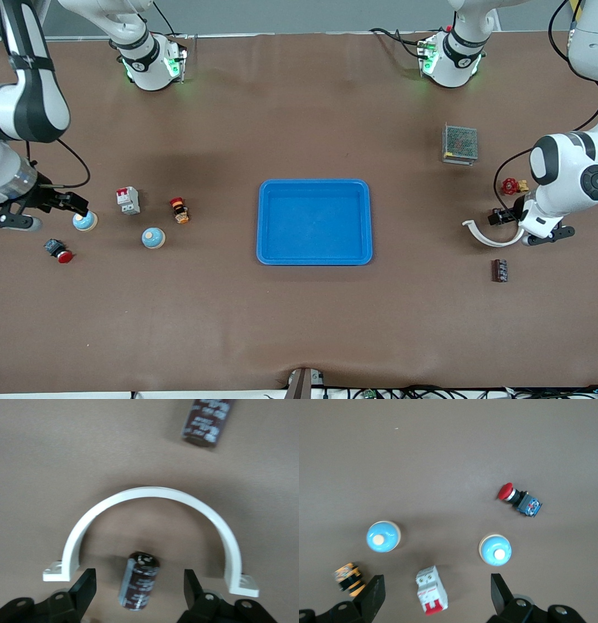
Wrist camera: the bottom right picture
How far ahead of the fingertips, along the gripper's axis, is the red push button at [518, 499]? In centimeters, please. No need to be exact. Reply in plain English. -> The red push button at [518, 499] lies ahead of the gripper tips, along the gripper axis, by 19 cm.
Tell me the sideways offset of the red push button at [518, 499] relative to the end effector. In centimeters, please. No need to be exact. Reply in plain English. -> The arm's lateral step to align the jaws with the red push button at [518, 499] is 15 cm to the right.
